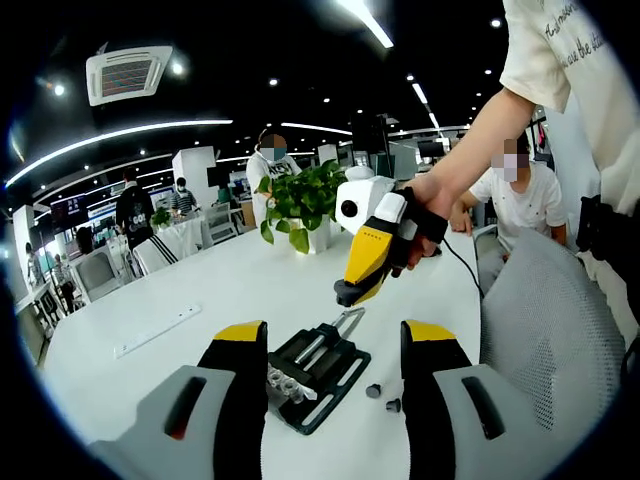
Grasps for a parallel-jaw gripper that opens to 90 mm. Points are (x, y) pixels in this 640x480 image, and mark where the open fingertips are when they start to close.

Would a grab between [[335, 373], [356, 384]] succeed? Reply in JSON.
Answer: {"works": false, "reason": "misses"}

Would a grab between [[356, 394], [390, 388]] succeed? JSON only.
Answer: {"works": true}

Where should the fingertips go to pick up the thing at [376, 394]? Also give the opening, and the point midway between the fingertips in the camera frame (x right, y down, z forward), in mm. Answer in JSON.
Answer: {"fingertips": [[357, 392], [390, 389]], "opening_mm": 41, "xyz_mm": [56, 196, 201]}

